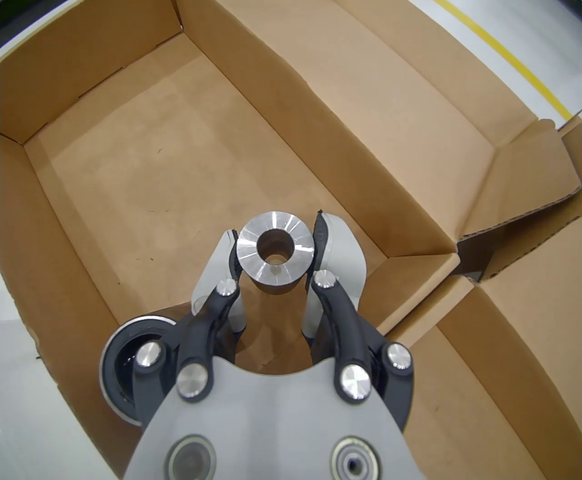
Q: Depth reading at the cardboard box at x=137, y=150?
A. 0.304 meters B. 0.195 meters C. 0.475 meters D. 0.741 meters
A: B
Q: Next: the spot at x=68, y=294 or the spot at x=477, y=272, which is closer to the camera?
A. the spot at x=68, y=294 B. the spot at x=477, y=272
A: B
Q: Order the spot at x=430, y=197 and the spot at x=417, y=70 by distance to the camera: which is closest?
A. the spot at x=430, y=197 B. the spot at x=417, y=70
A: A
